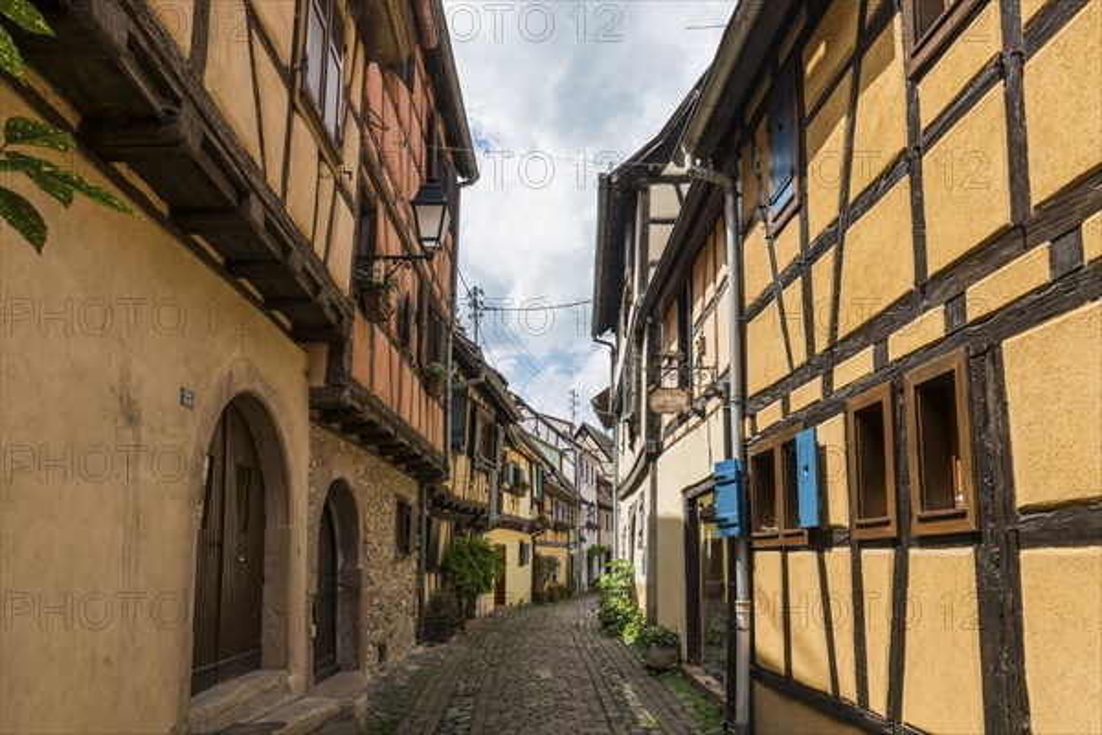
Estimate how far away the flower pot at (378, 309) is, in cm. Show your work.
Opposite edges: (362, 307), (393, 307)
Actual size ≈ 27.9 cm
Size in the image = 393 − 362 = 31 px
Focal length ≈ 960 px
Depth = focal length × actual size ÷ size in the image = 960 × 27.9 ÷ 31 = 864.0 cm
